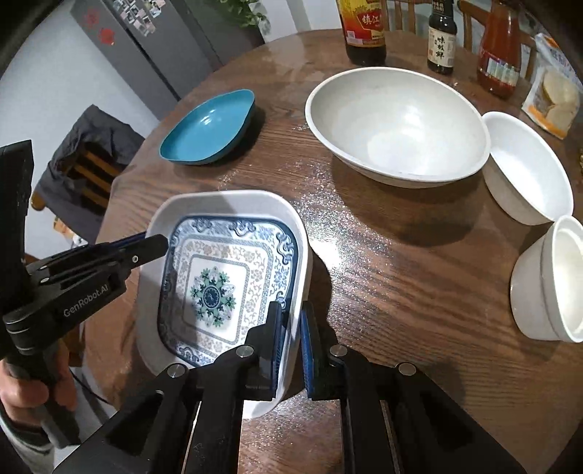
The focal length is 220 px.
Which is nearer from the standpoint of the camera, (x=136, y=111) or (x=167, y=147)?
(x=167, y=147)

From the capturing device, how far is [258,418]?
12.8 centimetres

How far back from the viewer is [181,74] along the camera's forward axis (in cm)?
85.1

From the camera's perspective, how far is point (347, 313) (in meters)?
0.141

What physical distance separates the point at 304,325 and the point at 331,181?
4.91 inches

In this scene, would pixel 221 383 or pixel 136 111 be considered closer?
pixel 221 383

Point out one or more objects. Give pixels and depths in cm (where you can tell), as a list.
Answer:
- medium white bowl (528, 167)
- large white bowl (396, 119): 16.9 cm

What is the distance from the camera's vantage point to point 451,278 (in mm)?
128

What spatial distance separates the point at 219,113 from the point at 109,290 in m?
0.272

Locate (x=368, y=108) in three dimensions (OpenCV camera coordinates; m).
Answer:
(0.074, -0.132, 0.170)

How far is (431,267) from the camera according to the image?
0.135 m

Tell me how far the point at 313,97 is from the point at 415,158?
101 mm

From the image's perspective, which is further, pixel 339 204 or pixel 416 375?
pixel 339 204

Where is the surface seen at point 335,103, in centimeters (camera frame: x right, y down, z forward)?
(4.0, -12.5, 16.1)

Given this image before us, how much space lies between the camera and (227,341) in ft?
0.478

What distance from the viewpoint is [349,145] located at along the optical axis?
16.6 centimetres

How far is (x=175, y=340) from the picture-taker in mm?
159

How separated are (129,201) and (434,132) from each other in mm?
383
